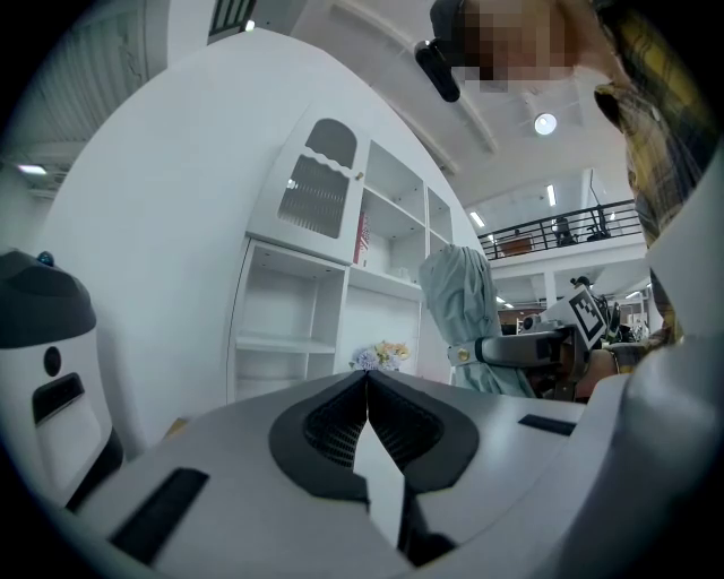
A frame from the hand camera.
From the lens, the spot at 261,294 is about 559mm away.
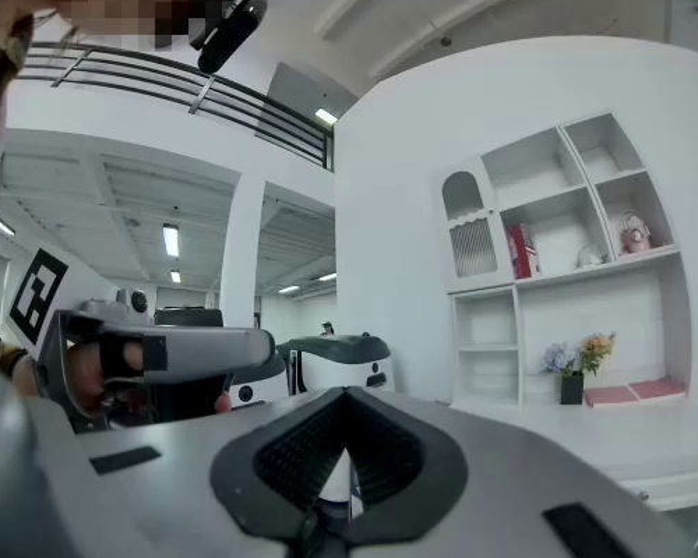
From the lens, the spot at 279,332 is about 5974mm away.
